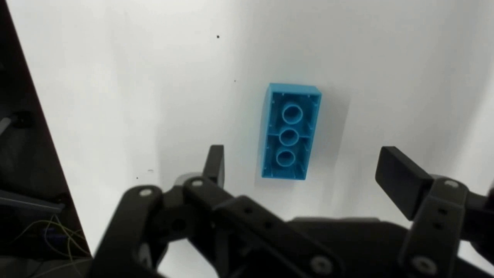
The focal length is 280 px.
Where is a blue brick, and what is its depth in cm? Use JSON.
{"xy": [287, 170], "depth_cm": 20.9}
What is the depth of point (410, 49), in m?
0.193
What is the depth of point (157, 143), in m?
0.224
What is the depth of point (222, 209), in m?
0.091
